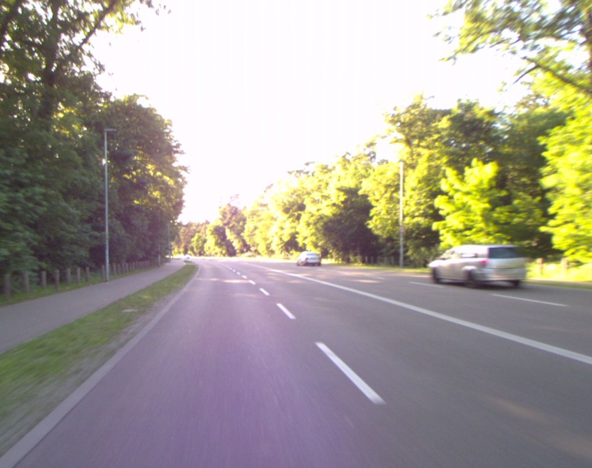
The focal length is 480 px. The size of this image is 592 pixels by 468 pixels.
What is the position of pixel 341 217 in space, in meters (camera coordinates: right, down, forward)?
(4.40, -1.65, 52.40)

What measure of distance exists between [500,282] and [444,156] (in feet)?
88.3

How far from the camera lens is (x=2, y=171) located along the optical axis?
50.4ft

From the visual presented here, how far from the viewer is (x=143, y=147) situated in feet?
132

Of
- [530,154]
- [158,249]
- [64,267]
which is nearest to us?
[64,267]

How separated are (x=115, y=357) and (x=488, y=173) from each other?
98.1 ft

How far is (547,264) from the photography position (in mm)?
14916

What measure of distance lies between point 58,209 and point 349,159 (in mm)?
52434

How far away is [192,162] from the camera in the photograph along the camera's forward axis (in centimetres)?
5081

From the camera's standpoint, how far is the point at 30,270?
17.3 m

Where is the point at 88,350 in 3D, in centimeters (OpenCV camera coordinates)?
(-365, 203, 788)

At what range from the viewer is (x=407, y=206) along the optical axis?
143ft

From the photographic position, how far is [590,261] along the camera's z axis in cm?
2284

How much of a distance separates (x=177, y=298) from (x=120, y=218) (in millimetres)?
20878

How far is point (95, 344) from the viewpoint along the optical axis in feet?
27.8

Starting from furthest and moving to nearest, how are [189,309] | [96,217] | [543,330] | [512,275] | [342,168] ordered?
[342,168] → [96,217] → [512,275] → [189,309] → [543,330]

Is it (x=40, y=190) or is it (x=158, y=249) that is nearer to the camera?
(x=40, y=190)

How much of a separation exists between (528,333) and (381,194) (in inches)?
1375

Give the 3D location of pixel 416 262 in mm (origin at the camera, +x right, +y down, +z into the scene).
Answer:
(8967, 2286, 38909)

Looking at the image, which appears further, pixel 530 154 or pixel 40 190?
pixel 530 154

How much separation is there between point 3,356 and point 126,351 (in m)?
2.01

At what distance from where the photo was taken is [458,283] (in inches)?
698
